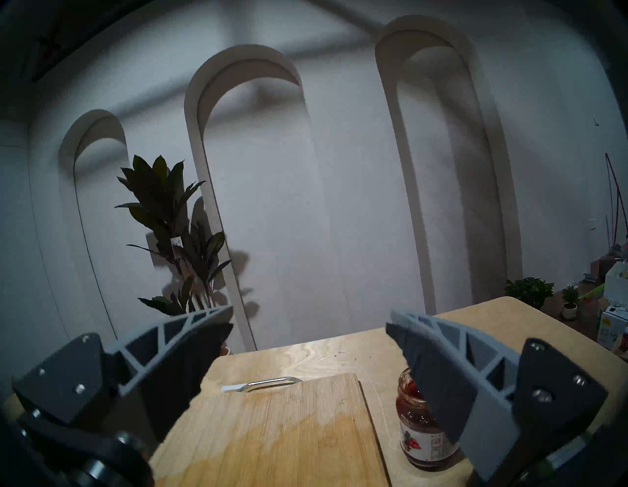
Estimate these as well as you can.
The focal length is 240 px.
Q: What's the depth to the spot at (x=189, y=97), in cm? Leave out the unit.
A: 150.4
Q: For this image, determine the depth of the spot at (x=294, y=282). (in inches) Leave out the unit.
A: 70.1
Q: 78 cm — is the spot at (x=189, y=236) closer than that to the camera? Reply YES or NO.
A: NO
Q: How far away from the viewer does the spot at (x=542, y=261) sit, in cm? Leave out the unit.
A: 150.0
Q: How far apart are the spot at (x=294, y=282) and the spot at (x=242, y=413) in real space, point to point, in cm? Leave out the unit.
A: 150.2
